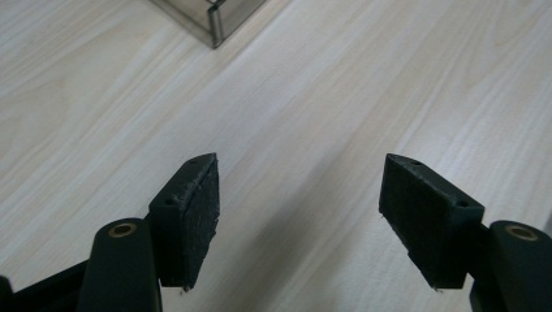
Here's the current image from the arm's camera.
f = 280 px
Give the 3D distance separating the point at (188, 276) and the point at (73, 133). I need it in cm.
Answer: approx 12.4 cm
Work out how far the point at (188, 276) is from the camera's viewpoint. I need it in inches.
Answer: About 2.8 in.
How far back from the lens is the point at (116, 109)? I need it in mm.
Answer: Roughly 154 mm.
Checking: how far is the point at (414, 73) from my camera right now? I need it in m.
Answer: Around 0.168 m.
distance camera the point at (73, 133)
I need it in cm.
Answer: About 14.9 cm.
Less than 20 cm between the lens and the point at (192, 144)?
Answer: Yes.
